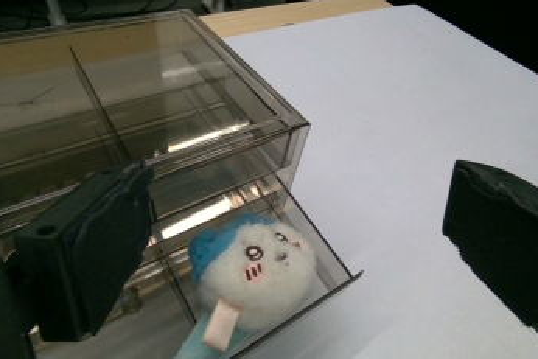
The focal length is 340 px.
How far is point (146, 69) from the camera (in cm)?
23.0
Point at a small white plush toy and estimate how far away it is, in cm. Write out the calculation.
Pixel: (254, 260)
Edges: (200, 297), (306, 244)
Size in pixels = √((306 - 200)² + (297 - 244)²) = 119 px
Physical size ≈ 5.6 cm
Depth = focal length × physical size / size in pixels = 340 × 5.6 / 119 = 16.0 cm
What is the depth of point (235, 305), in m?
0.140
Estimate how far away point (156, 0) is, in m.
1.720
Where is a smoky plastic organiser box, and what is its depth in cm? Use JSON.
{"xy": [80, 98], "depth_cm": 21.3}
